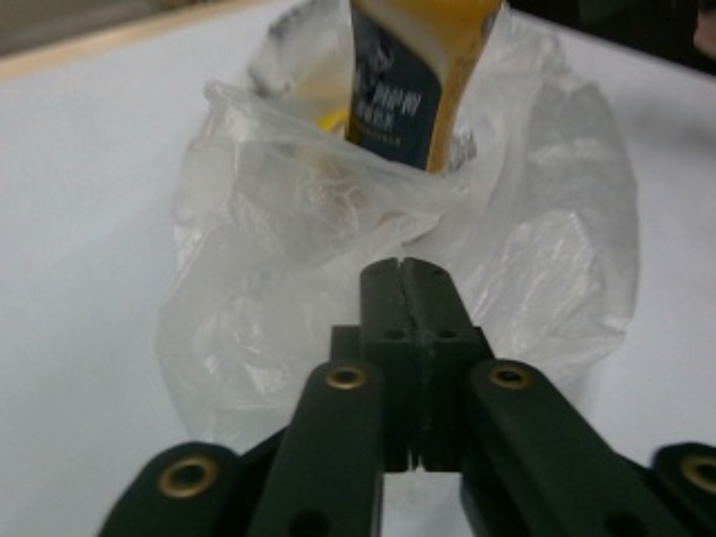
depth of the surface at (632, 318): 25cm
measured distance the surface at (144, 321) to the surface at (479, 419): 19cm
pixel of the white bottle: No white bottle in view
